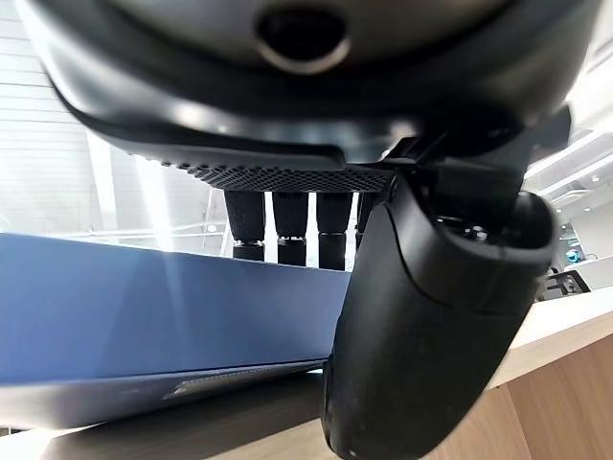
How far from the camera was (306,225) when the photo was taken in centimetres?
14.1

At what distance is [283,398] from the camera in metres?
0.124

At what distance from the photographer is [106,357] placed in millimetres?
76

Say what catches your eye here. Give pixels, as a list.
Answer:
- flat blue folder [144, 297]

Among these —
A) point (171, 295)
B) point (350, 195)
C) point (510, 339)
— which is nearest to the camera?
point (510, 339)

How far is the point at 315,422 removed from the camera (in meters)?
0.109

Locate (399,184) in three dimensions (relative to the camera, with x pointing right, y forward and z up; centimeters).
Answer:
(1.6, 6.0, 1.2)

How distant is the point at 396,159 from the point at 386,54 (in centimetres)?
2.1

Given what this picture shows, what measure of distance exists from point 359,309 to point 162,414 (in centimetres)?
11.8

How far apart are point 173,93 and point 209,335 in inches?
2.81

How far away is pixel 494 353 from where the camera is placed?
0.060 metres

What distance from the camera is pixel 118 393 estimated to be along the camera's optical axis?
87 mm

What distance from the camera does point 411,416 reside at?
0.232 ft

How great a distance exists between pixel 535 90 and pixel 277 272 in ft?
0.306

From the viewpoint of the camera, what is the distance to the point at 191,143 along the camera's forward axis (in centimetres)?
5.7

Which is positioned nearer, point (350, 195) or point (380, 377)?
point (380, 377)

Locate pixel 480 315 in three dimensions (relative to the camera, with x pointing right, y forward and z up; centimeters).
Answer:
(3.1, 5.6, -1.4)

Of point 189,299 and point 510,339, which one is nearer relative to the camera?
point 510,339
